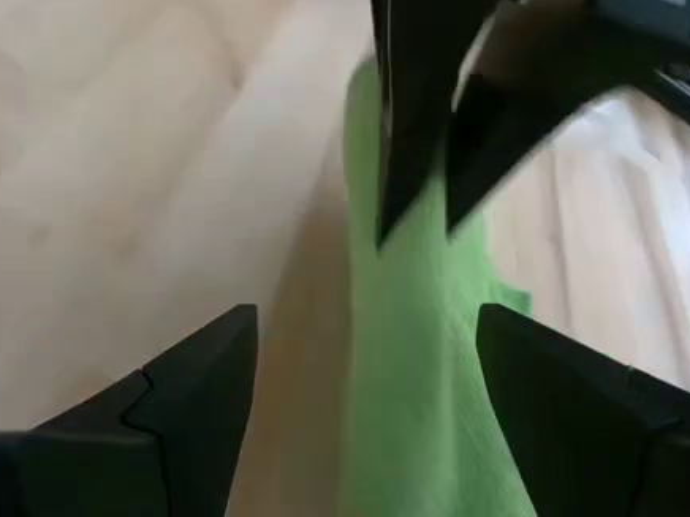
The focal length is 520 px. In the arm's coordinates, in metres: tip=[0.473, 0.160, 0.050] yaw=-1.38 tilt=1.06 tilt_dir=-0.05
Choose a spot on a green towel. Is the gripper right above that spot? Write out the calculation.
Green towel: at (410, 324)
Where the gripper would land: (283, 408)
Error right in the image ≈ 0.015 m
Error up in the image ≈ 0.007 m
Image right, in the arm's axes = (cos(yaw), sin(yaw)) = (cos(-1.38), sin(-1.38)) = (0.190, -0.982)
Image up, in the arm's axes = (-sin(yaw), cos(yaw)) = (0.982, 0.190)
Move = error right × image right + error up × image up = 0.015 × (0.190, -0.982) + 0.007 × (0.982, 0.190) = (0.010, -0.013) m
Goal = tip + move = (0.473, 0.160) + (0.010, -0.013) = (0.483, 0.147) m
Length of the move = √(0.010² + (-0.013)²) = 0.016 m
Lined up (within 0.02 m)? 0.016 < 0.02, so yes
